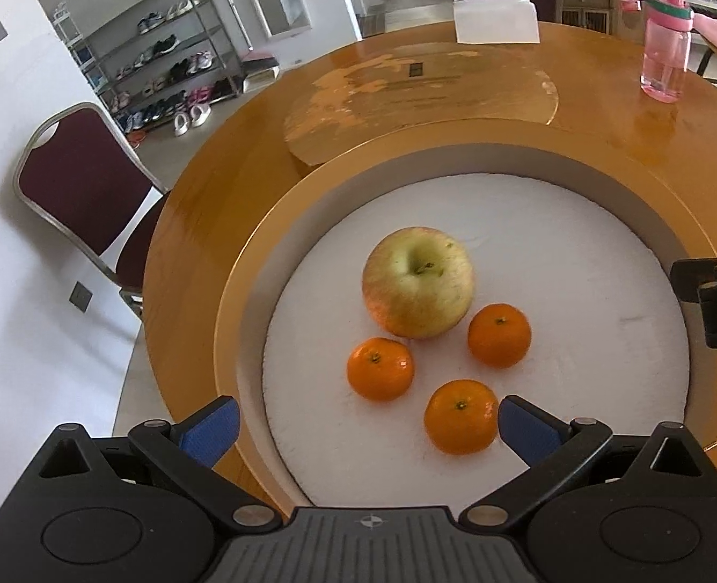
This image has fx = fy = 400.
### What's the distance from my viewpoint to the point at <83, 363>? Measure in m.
about 1.180 meters

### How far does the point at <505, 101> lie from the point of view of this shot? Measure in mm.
about 404 millimeters

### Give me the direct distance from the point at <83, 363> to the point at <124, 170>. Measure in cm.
about 69.3 centimeters

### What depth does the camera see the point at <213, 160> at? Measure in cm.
about 56.1 centimeters

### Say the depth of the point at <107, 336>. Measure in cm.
about 131.7 centimeters

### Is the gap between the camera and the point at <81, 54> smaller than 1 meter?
no

